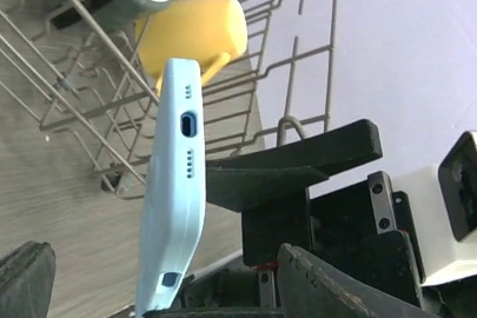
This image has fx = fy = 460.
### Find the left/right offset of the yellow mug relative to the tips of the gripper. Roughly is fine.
Probably 4 cm to the right.

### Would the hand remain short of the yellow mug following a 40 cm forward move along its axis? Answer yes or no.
No.

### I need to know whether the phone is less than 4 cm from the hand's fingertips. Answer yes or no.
Yes.

